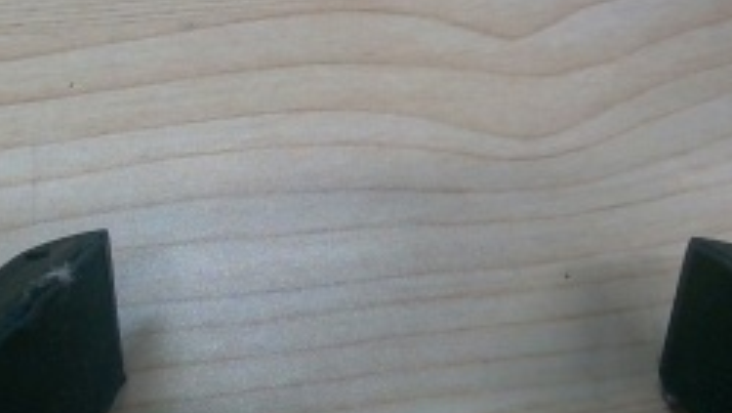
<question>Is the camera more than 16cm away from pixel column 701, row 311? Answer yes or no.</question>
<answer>No</answer>
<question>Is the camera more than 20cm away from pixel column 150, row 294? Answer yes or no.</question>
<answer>No</answer>
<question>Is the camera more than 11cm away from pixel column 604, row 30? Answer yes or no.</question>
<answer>Yes</answer>
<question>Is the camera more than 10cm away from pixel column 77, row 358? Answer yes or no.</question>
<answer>No</answer>
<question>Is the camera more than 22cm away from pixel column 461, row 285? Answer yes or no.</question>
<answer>No</answer>
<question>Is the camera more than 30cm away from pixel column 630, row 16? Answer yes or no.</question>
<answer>No</answer>
